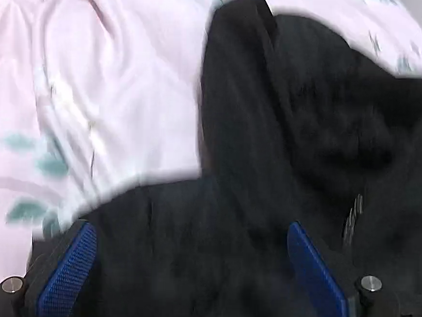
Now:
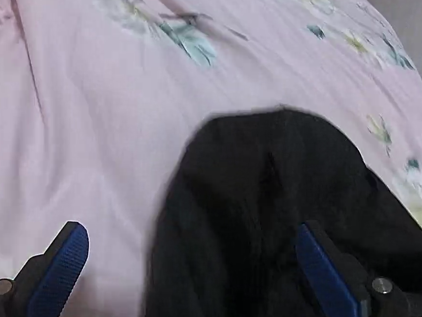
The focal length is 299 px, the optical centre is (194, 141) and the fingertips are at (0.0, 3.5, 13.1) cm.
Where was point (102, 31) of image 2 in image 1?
out of view
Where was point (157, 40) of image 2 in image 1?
out of view
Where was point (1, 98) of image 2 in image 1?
[77, 24]
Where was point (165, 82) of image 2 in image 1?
[193, 4]
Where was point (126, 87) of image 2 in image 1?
[166, 8]
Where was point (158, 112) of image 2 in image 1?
[192, 21]
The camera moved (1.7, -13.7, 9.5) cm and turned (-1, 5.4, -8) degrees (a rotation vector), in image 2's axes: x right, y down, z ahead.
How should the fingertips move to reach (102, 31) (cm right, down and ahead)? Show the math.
In image 1: out of view, so can't triangulate
Depth: about 27.7 cm
Right of the camera: about -9.3 cm
Down from the camera: about -11.1 cm
Offset = (right, down, depth) - fingertips = (-9.3, -11.1, 27.7) - (0.0, 3.5, 13.1) = (-9.3, -14.6, 14.6) cm
Between the fingers? no
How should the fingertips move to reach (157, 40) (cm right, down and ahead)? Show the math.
In image 1: out of view, so can't triangulate
Depth: about 31.0 cm
Right of the camera: about -4.0 cm
Down from the camera: about -10.9 cm
Offset = (right, down, depth) - fingertips = (-4.0, -10.9, 31.0) - (0.0, 3.5, 13.1) = (-4.0, -14.4, 17.9) cm
Between the fingers? no
